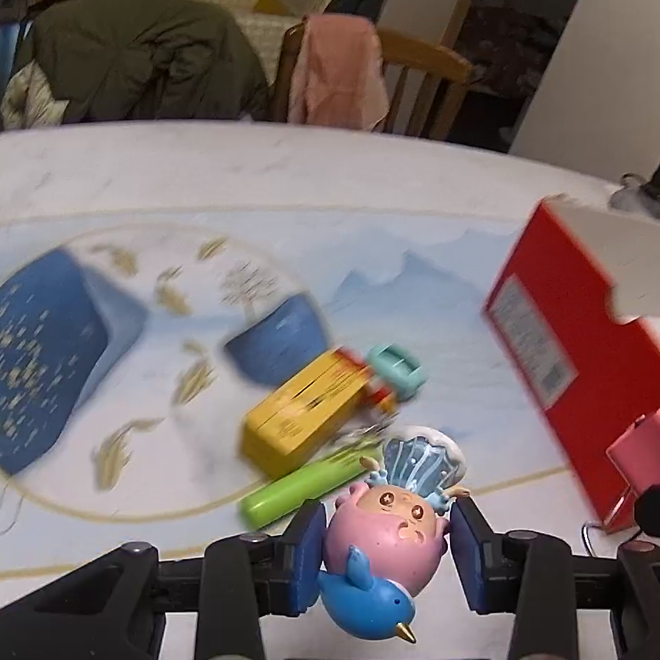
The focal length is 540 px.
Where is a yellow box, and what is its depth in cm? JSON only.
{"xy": [283, 431], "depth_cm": 26.4}
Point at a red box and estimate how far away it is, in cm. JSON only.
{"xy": [585, 286], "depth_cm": 32.7}
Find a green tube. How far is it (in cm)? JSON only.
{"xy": [319, 476], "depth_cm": 27.2}
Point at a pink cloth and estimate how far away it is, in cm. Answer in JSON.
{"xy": [339, 86], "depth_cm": 104.5}
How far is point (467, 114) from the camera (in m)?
3.101
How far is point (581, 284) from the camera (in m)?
0.330
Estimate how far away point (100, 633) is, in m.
0.060
